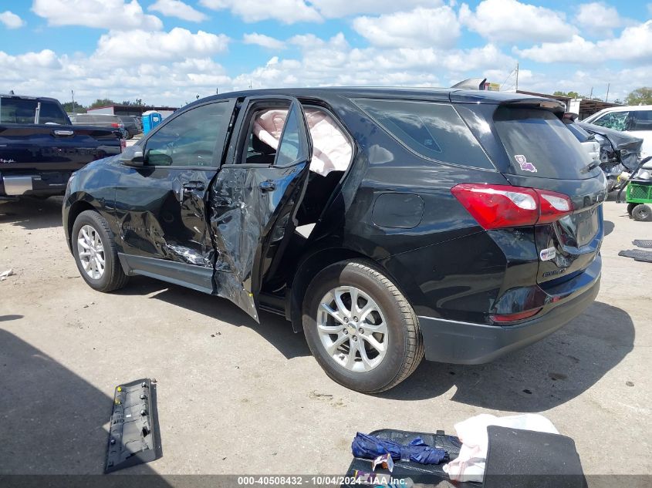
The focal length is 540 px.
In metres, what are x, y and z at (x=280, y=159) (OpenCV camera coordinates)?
(-0.29, -0.53, 3.39)

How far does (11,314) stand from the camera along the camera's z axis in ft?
15.3

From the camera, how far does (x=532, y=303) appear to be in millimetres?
2867

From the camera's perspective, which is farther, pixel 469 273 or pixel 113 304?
pixel 113 304

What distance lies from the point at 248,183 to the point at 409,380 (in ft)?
5.50

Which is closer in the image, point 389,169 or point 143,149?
point 389,169

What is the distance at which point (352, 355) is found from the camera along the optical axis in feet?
11.1

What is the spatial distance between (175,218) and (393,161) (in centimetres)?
193

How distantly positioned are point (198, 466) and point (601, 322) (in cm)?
351

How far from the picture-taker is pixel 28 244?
7172 millimetres

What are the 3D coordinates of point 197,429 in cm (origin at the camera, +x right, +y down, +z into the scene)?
(-72, 104, 302)

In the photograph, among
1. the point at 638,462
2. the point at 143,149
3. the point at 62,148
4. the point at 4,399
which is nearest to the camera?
the point at 638,462

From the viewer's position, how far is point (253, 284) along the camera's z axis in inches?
135

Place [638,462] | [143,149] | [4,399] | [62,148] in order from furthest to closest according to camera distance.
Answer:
[62,148], [143,149], [4,399], [638,462]

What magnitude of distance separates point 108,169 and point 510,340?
3.78 m

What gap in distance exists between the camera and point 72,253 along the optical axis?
17.8ft

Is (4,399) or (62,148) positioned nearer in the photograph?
(4,399)

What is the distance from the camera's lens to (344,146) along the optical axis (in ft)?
12.3

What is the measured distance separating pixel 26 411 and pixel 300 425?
1616 mm

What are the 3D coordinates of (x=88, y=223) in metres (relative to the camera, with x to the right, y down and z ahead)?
(-2.23, -0.19, 5.05)

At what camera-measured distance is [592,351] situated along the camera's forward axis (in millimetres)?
4004

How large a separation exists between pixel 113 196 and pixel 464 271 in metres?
3.30

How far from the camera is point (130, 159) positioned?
4570 millimetres
